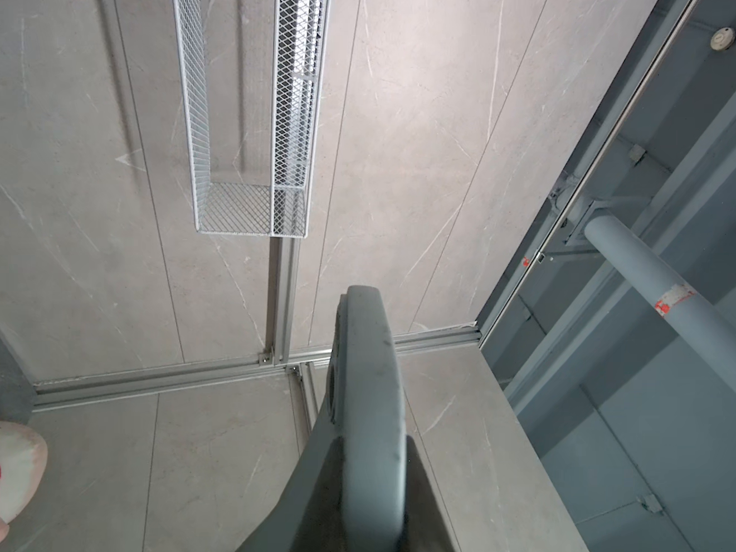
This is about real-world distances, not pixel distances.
**I want to know how far point x=575, y=20 is from point x=103, y=510.**
Approx. 39.2in

**How distant is point x=27, y=11 from point x=43, y=185?**
Approx. 7.5in

**How distant is point x=429, y=152 from point x=429, y=122?**
Approx. 1.9in

**Looking at this photo, what's the depth of point x=575, y=20?**
Approx. 19.8in

**Depth estimate for point x=429, y=152, please.**
Approx. 23.1in

